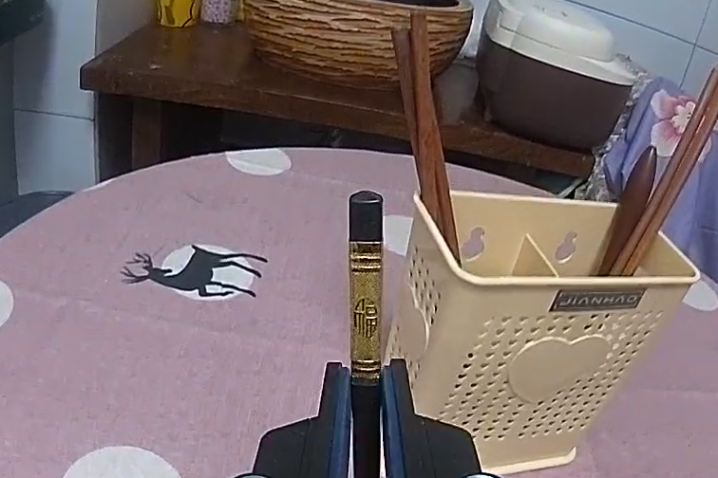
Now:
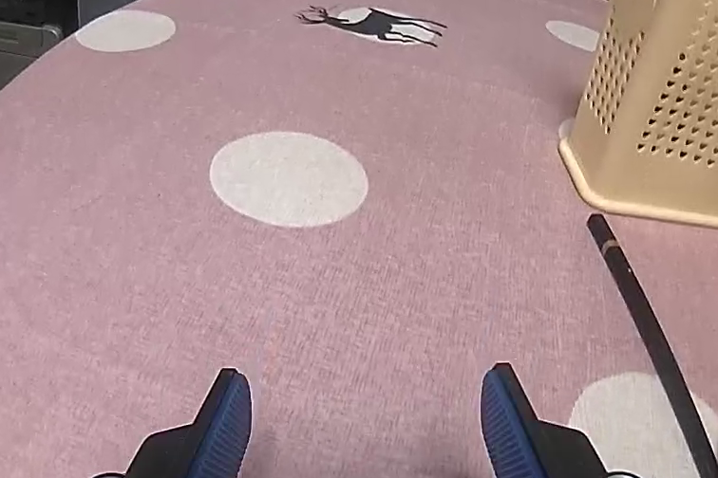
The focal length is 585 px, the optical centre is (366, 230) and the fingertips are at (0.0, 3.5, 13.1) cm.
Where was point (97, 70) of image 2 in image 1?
out of view
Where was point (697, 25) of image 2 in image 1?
[470, 360]
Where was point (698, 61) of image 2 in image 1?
[473, 384]
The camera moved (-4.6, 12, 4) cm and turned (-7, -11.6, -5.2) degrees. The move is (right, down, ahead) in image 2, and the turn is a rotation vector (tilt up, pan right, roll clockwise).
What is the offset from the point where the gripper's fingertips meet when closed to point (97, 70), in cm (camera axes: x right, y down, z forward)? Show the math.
In image 1: out of view, so can't triangulate
Depth by eye ≈ 30.7 cm
Right of the camera ≈ -15.8 cm
Down from the camera ≈ -9.4 cm
From the fingertips = (right, down, depth) - fingertips = (-15.8, -9.4, 30.7) - (0.0, 3.5, 13.1) = (-15.8, -12.9, 17.6) cm
Would the fingertips close on that exact spot? no
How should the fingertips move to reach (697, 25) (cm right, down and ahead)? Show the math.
In image 1: (470, 360)
Lens distortion: too large to triangulate
Depth by eye ≈ 20.5 cm
Right of the camera ≈ 13.9 cm
Down from the camera ≈ -8.6 cm
From the fingertips = (right, down, depth) - fingertips = (13.9, -8.6, 20.5) - (0.0, 3.5, 13.1) = (13.9, -12.1, 7.4) cm
Would the fingertips close on that exact spot? no
